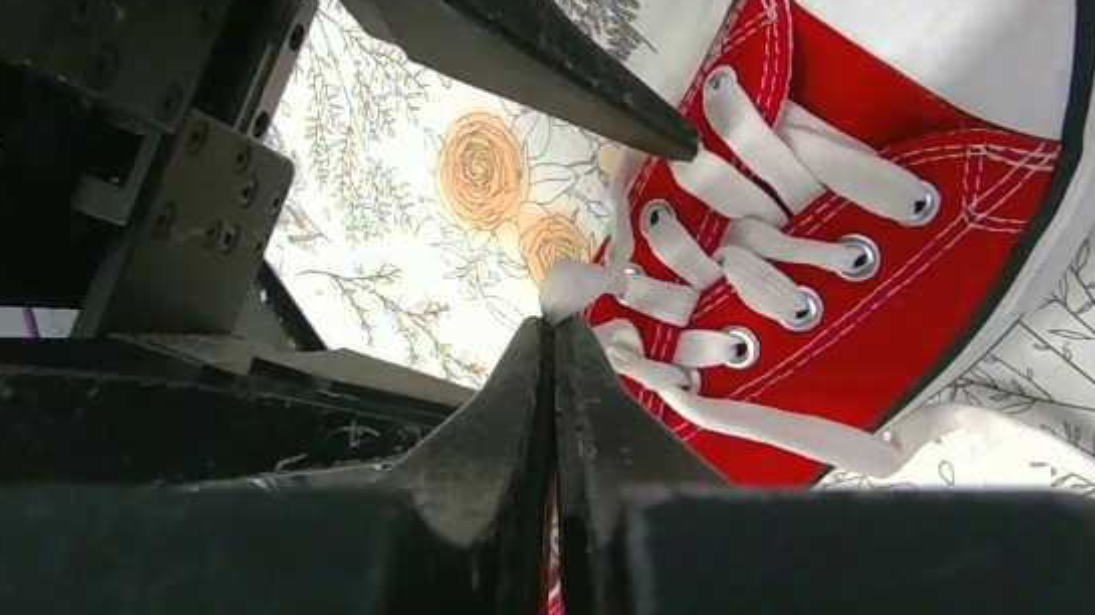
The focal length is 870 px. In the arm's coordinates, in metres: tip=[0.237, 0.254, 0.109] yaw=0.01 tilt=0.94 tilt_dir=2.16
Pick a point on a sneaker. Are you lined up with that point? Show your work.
Sneaker: pixel (917, 95)
Spot straight below the gripper: (703, 281)
Gap right in the picture ≈ 0.041 m
Gap up in the picture ≈ 0.041 m
Picture right, in the arm's axes = (cos(yaw), sin(yaw)) = (cos(0.01), sin(0.01)) = (1.000, 0.010)
Picture up, in the arm's axes = (-sin(yaw), cos(yaw)) = (-0.010, 1.000)
Move = gap right * picture right + gap up * picture up = 0.041 * (1.000, 0.010) + 0.041 * (-0.010, 1.000) = (0.041, 0.041) m
New position = tip + move = (0.237, 0.254) + (0.041, 0.041) = (0.278, 0.295) m
Length of the move = sqrt(0.041^2 + 0.041^2) = 0.058 m
Lined up (within 0.02 m)? 0.058 >= 0.02, so no
